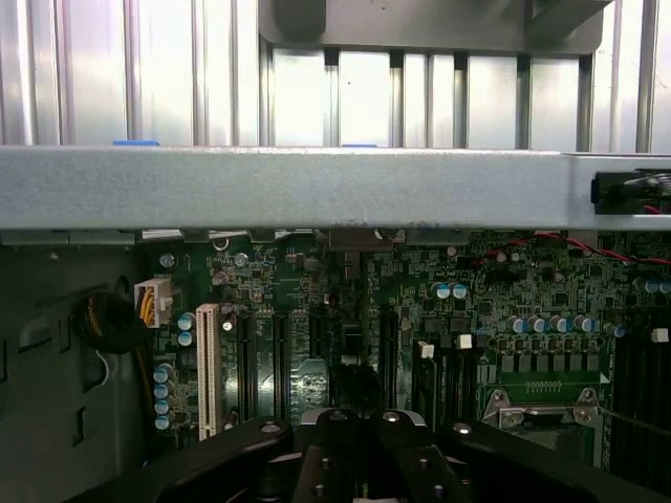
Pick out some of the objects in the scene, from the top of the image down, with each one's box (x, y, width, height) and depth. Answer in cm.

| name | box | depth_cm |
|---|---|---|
| silver metal bar | [635, 0, 24, 153] | 25.7 |
| gray plastic part | [259, 0, 350, 56] | 23.6 |
| silver metal bar | [273, 49, 55, 98] | 24.7 |
| silver metal bar | [339, 51, 53, 96] | 24.9 |
| silver metal bar | [403, 53, 25, 95] | 25.1 |
| silver metal bar | [428, 54, 26, 94] | 25.3 |
| silver metal bar | [468, 57, 49, 92] | 25.4 |
| silver metal bar | [529, 59, 50, 93] | 25.6 |
| silver metal bar | [0, 147, 671, 84] | 8.2 |
| green motherboard | [147, 232, 524, 236] | 24.2 |
| red black wire | [485, 233, 186, 32] | 24.2 |
| black cable bundle | [73, 291, 76, 63] | 17.8 |
| white expansion slot | [196, 304, 27, 136] | 22.5 |
| black memory slot | [378, 309, 20, 100] | 23.4 |
| black memory slot | [309, 309, 19, 49] | 22.9 |
| blue silver capacitor | [177, 312, 19, 19] | 22.8 |
| black memory slot | [273, 314, 17, 105] | 23.7 |
| black memory slot | [237, 315, 21, 106] | 23.5 |

